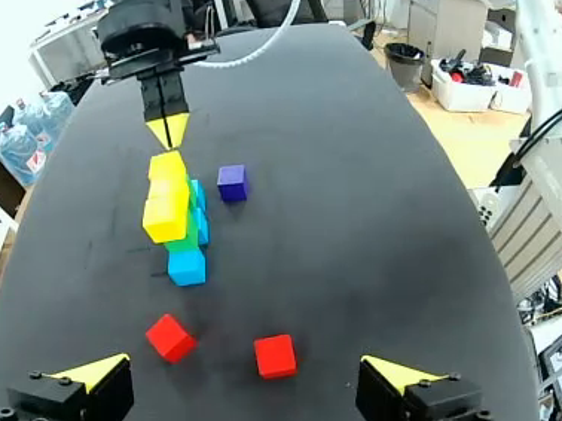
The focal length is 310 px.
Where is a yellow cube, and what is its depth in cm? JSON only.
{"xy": [164, 213], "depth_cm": 26.5}
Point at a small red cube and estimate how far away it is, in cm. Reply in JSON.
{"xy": [274, 351], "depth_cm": 24.5}
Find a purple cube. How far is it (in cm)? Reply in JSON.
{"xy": [234, 183], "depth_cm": 35.1}
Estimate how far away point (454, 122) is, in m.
1.468
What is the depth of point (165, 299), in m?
0.322
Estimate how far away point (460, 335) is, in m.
0.241
